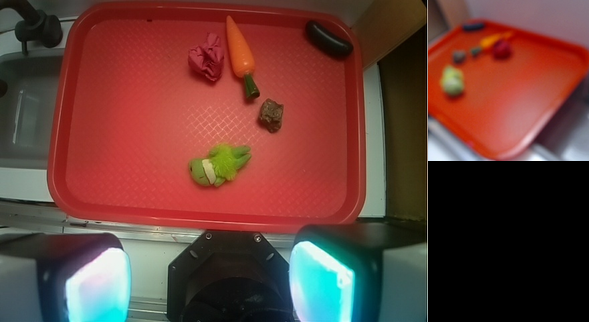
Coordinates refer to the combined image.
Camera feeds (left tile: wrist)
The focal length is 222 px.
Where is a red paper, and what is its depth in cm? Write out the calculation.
Position in the image: (206, 58)
Edge pixels: (203, 76), (209, 33)
Span in pixels = √((209 - 203)² + (76 - 33)²) = 43 px
Real span ≈ 5.2 cm
Distance = focal length · real span / span in pixels = 222 · 5.2 / 43 = 26.8 cm
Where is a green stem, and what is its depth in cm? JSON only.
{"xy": [250, 87], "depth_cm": 27.8}
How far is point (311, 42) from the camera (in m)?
0.30
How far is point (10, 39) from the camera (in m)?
0.32
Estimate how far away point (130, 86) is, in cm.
30.2
